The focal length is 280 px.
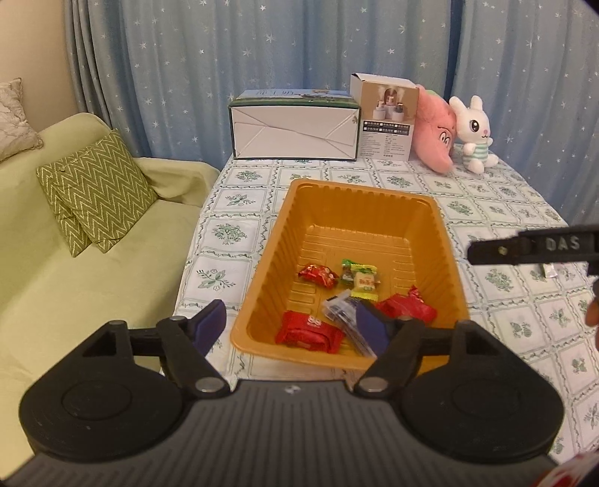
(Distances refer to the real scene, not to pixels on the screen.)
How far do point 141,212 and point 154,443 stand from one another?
1.12m

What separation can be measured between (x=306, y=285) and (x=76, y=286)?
0.84 m

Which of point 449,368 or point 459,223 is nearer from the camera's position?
point 449,368

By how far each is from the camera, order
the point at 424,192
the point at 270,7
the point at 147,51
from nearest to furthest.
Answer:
the point at 424,192, the point at 270,7, the point at 147,51

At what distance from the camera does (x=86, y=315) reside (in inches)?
25.52

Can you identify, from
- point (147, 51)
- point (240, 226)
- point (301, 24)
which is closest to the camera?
point (240, 226)

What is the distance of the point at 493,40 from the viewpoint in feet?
1.61

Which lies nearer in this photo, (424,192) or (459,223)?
(459,223)

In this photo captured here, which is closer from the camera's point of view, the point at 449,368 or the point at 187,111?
the point at 449,368

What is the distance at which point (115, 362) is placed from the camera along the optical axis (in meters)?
0.06

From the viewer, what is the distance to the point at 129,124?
105.4 centimetres

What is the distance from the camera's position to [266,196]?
48.0 centimetres

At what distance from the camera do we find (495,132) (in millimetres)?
718

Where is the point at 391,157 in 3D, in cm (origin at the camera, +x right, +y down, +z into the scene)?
(22.9, -18.3, 60.3)

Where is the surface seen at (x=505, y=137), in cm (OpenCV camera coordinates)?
(75.0, -34.9, 72.0)

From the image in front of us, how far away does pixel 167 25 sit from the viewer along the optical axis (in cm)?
76.4

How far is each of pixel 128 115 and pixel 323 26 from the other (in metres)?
0.91

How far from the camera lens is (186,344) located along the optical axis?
7.8 cm

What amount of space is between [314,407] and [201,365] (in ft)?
0.11

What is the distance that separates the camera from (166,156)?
1148 mm

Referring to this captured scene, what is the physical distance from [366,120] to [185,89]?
2.524ft

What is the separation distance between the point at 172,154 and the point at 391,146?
956 mm

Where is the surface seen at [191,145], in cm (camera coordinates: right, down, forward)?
(-43.1, -39.5, 110.4)
